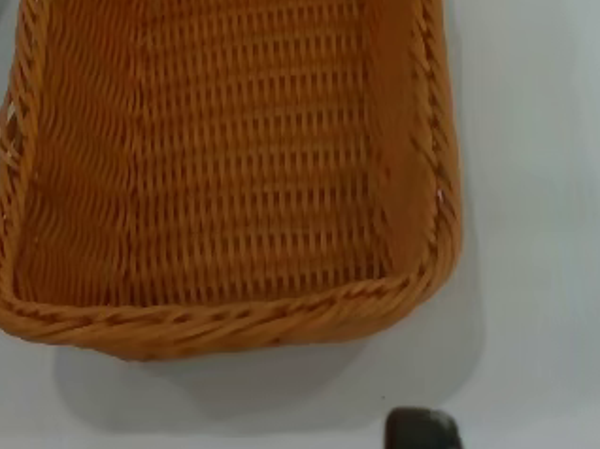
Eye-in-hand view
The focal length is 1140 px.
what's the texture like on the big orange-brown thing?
it has a woven texture with a braided-looking rim.
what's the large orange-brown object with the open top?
an empty basket
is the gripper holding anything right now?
no, it doesn't look like it's holding anything.
please estimate depth for the spot at (x=434, y=153)
0.451 metres
